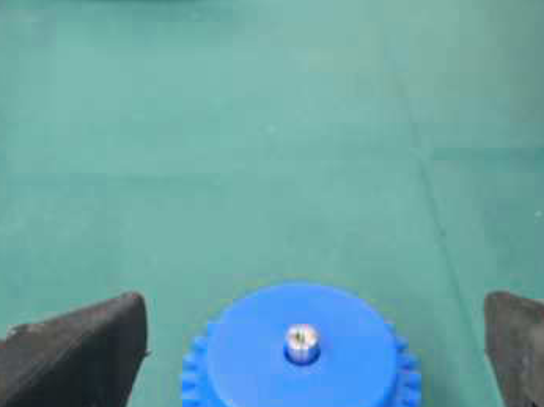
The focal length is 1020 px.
- How far apart, point to point, are pixel <470, 261> and the gear seen at <304, 398>? No need to be exact. Write numbers in words.
- Six inches
- Guess how far pixel <439, 76> is from the lens. No need to be exact. Write numbers in words.
- Twenty-one inches
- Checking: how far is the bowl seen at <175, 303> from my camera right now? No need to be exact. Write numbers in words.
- Not in this picture
